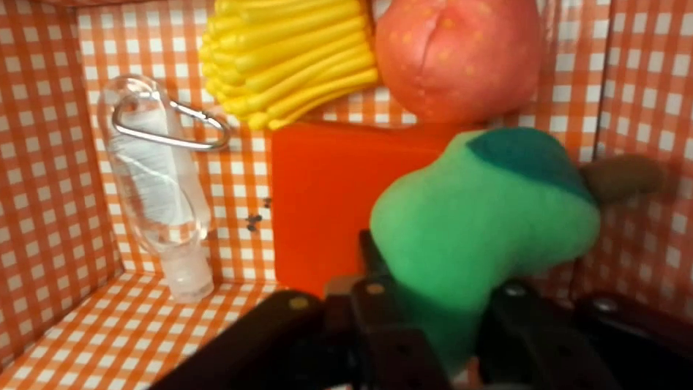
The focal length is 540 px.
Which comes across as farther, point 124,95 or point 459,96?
point 124,95

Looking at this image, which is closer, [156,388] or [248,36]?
[156,388]

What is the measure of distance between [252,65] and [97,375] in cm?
14.4

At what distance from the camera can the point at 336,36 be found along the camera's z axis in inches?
8.22

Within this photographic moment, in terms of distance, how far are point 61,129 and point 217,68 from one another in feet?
0.29

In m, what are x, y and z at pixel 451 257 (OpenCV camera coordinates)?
(0.025, 0.015, 0.128)

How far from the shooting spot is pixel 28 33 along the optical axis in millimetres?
225

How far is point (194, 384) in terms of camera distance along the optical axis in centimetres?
9.3

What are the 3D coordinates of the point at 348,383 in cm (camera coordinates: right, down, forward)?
(0.0, 4.4, 12.5)

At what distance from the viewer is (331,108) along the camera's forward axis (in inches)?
9.06

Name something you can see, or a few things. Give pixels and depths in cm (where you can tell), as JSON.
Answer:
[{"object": "green plushy", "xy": [475, 221], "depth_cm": 13.1}, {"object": "strawberry-like toy", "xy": [462, 31]}]

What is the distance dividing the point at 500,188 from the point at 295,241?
0.319ft

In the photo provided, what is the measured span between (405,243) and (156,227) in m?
0.16

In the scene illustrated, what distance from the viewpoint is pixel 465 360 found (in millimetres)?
130

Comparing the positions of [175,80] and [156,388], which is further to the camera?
[175,80]

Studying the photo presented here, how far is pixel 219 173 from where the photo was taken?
9.98 inches

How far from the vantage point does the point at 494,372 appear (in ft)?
0.41

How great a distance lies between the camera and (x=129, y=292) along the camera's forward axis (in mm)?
272
